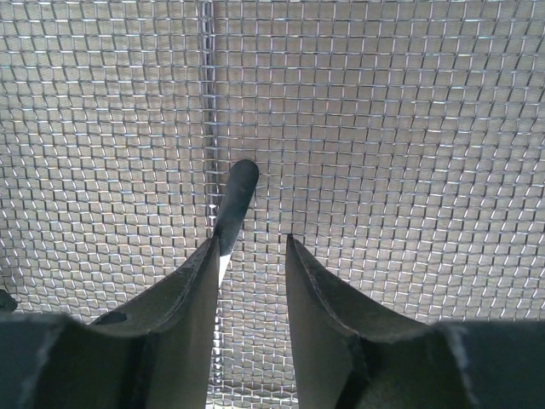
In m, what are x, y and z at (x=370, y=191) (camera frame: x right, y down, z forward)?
(0.039, -0.005, 0.148)

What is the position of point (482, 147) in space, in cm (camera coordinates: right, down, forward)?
(7.8, -2.1, 13.9)

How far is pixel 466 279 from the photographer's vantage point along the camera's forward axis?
161mm

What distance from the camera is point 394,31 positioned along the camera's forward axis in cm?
12.5

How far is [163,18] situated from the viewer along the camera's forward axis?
127mm

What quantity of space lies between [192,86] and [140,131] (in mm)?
29

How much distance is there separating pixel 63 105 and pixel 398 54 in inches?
5.02

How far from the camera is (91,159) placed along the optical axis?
0.150m

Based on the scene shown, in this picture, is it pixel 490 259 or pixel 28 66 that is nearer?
pixel 28 66

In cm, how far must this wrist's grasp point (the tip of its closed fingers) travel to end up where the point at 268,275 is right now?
2.4

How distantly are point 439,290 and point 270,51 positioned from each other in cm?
12.3

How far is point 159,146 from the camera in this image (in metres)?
0.146

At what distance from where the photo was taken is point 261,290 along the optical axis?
17.0 cm

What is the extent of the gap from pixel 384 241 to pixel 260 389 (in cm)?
10.6

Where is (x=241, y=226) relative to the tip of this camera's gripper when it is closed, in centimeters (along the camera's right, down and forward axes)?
(-0.5, -0.8, 0.8)

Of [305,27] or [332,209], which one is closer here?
[305,27]

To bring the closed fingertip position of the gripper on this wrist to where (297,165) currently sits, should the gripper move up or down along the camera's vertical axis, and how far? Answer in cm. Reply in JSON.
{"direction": "up", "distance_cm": 3.2}

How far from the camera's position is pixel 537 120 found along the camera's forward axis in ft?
0.440

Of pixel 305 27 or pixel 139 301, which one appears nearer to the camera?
pixel 139 301

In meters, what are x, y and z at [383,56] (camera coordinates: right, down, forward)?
(0.038, -0.051, 0.128)

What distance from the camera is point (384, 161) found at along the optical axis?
143 mm

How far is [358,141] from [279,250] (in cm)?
5.7

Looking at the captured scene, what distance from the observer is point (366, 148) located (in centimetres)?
14.1

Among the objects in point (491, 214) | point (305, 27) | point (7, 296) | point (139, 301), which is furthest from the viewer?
point (7, 296)

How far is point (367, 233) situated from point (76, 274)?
0.452 ft

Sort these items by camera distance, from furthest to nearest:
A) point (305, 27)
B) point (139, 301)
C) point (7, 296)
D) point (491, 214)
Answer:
point (7, 296) > point (491, 214) > point (305, 27) > point (139, 301)

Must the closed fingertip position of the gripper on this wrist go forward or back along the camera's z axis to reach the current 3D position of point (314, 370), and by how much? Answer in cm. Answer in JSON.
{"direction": "back", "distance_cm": 7.1}
